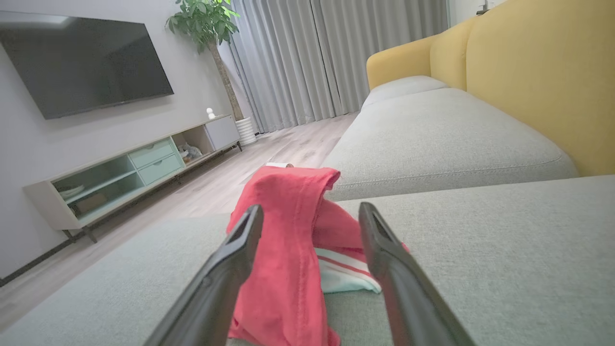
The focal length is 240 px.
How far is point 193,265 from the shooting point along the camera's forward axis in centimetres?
33.4

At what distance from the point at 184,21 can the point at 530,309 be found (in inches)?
144.17

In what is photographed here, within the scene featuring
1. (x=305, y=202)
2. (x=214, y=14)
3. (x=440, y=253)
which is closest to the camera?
(x=305, y=202)

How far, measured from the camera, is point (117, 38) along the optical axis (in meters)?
2.060

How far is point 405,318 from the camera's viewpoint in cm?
6.1

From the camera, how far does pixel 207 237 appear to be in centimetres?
40.4

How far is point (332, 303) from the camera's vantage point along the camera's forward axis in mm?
209

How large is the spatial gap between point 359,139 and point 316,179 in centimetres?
60.4

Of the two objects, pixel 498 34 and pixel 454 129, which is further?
pixel 498 34

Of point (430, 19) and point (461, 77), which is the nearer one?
point (461, 77)

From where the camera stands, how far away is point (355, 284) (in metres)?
0.214

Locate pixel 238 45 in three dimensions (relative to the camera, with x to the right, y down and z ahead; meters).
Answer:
(-1.058, -2.231, 3.558)

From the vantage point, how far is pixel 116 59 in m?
2.035

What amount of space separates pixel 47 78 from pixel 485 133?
2621mm

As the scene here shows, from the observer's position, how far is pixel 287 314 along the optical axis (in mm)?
162

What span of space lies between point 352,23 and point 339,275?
3.636 metres

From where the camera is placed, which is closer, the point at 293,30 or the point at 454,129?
the point at 454,129

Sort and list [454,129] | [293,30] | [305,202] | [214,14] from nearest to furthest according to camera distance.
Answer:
[305,202] < [454,129] < [214,14] < [293,30]

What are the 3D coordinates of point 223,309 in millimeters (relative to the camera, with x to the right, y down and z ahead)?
(-24, 34, 68)

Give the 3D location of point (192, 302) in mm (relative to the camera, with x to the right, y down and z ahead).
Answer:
(-31, 30, 63)

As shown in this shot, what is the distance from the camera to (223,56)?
349.8 cm

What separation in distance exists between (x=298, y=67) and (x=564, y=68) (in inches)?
135.14

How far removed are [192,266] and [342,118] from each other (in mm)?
3139
